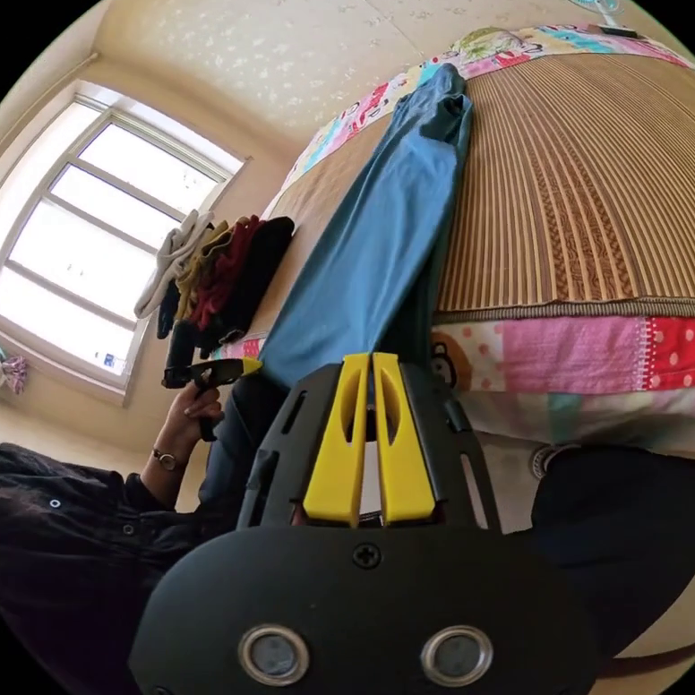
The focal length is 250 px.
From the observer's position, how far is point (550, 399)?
6.61 inches

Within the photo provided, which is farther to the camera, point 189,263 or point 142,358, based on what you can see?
point 142,358

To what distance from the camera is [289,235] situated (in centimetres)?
74.0

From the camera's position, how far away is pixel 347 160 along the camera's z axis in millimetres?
705

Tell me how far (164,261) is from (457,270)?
76.0 cm

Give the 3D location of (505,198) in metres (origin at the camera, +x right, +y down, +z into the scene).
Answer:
(0.182, -0.181, 0.232)

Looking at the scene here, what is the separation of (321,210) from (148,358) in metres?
1.665

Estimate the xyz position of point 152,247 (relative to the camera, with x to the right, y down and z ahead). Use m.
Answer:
(-1.501, -0.779, 1.530)

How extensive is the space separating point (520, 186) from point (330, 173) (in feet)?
2.430

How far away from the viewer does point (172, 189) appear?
1.585 metres

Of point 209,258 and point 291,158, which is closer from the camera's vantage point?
point 209,258

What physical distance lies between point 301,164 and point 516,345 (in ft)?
5.357

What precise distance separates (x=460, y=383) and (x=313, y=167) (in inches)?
48.61

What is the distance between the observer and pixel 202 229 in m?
0.693

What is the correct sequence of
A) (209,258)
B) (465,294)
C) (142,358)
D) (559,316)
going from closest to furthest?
(559,316), (465,294), (209,258), (142,358)

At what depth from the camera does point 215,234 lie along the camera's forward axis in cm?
69.7

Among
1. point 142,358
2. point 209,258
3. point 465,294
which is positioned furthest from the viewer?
point 142,358

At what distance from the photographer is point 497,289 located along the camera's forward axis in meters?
0.204

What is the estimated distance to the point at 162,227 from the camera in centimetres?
157.5

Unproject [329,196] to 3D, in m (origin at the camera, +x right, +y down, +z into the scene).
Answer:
(-0.059, -0.438, 0.661)

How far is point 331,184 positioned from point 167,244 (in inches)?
21.29

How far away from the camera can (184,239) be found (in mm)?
659

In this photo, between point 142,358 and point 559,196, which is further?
point 142,358
